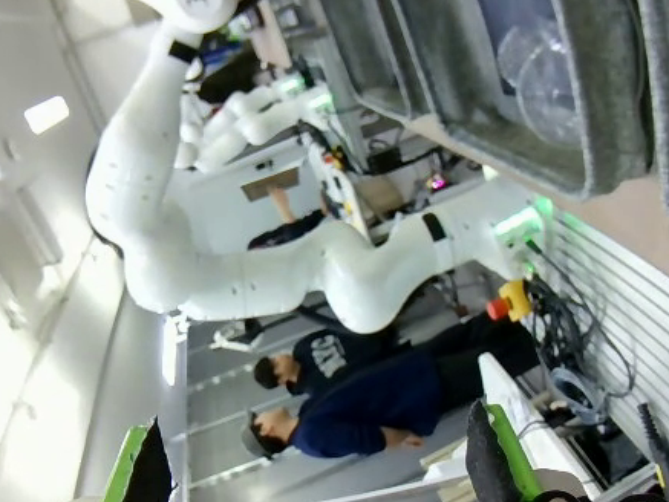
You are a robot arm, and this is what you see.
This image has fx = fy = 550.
How far does the spot at column 144, row 322 lie from the point of view of this shot? Answer in m.

4.52

For this image, is the camera closer to the spot at column 290, row 109 or not, when compared with the spot at column 378, row 319? True or false?

False

What's the distance from my viewpoint to the spot at column 597, row 317? Answer in m.

0.85

Out of the spot at column 568, row 270 and the spot at column 297, row 472, which is closer in?

spot at column 568, row 270

So how far away from us is the spot at column 215, row 421 in this picture? Answer in m.

4.19

